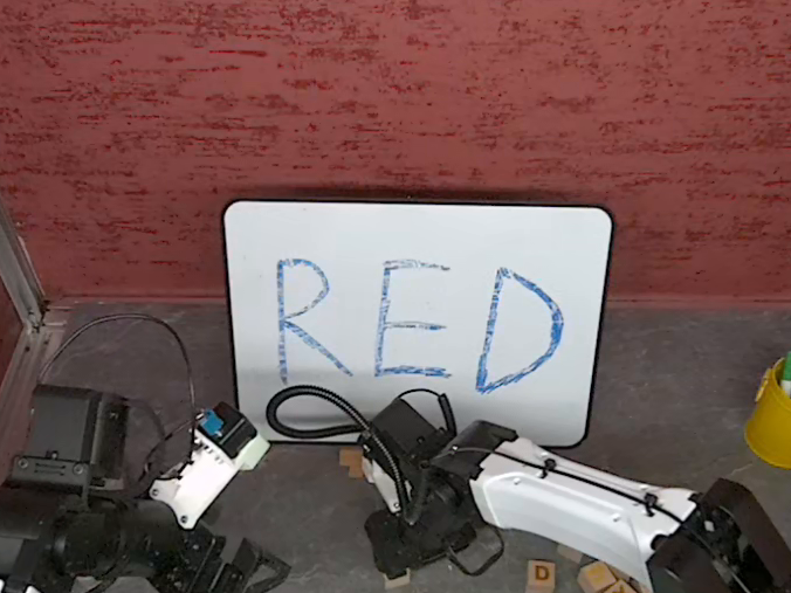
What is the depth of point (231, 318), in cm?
94.3
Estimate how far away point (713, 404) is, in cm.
112.4
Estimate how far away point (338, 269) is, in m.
0.917
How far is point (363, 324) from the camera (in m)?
0.953
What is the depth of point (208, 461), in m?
0.641
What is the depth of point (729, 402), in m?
1.128
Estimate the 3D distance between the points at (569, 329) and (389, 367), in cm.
20.7
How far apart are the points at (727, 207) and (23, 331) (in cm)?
102.0
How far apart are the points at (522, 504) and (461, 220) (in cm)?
36.3
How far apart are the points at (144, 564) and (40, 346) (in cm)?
71.6
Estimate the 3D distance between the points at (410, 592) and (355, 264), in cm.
37.0
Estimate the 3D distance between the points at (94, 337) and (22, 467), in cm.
68.2
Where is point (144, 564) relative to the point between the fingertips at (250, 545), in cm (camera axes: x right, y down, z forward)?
-5.5, -0.9, -11.9
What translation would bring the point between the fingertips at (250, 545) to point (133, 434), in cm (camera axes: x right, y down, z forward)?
-6.3, -10.2, -11.8
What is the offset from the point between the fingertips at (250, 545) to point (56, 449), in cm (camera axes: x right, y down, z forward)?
-9.5, -9.6, -17.7
